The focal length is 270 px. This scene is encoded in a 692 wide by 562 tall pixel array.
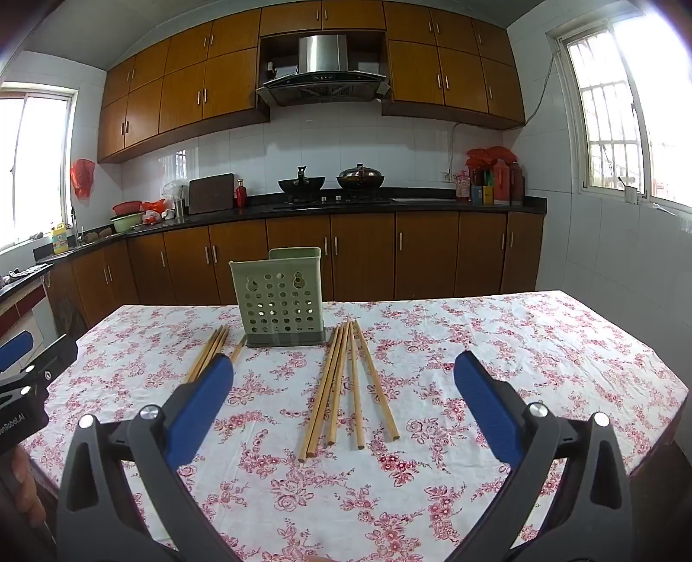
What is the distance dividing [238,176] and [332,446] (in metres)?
2.10

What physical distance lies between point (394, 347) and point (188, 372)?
31.3 centimetres

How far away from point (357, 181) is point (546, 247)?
1439 millimetres

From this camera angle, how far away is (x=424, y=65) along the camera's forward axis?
4.317ft

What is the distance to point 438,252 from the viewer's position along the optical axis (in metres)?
1.56

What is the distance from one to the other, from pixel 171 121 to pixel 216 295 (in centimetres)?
134.9

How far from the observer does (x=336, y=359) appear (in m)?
0.36

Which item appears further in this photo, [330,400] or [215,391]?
[330,400]

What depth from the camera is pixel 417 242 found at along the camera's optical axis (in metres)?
1.53

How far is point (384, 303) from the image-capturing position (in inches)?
21.60

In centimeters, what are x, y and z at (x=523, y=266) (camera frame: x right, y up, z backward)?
(128.2, 11.0, -160.6)

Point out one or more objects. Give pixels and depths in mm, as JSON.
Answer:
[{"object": "holder", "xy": [279, 298], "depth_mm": 375}]

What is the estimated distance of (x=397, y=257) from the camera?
156.0 centimetres

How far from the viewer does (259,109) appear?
1.48 meters

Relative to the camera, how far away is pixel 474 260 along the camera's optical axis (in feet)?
5.18

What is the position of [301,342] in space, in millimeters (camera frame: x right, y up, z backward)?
(-68, -94, -403)

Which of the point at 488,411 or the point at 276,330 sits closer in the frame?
the point at 488,411

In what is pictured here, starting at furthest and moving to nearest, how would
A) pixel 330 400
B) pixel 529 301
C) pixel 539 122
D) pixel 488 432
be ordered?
pixel 539 122 → pixel 529 301 → pixel 330 400 → pixel 488 432
